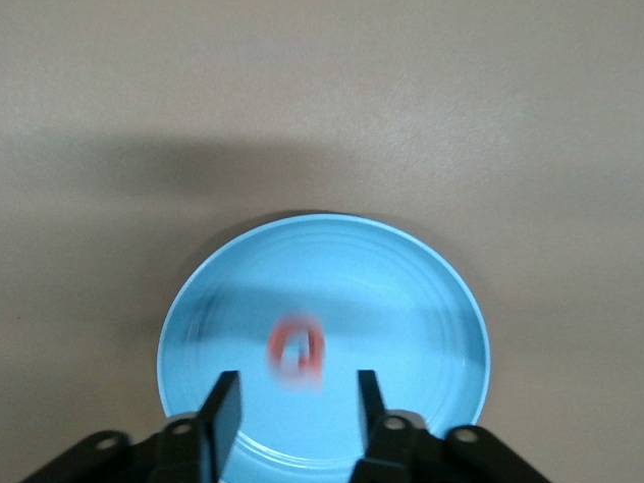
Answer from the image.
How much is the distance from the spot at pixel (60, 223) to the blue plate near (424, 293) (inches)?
8.8
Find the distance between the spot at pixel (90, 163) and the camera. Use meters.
0.228
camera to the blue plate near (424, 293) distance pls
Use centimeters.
23.9
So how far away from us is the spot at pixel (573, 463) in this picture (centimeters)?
27.9
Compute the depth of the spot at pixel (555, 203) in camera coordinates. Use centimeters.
23.9
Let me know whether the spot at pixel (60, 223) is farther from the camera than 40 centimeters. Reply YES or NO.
NO
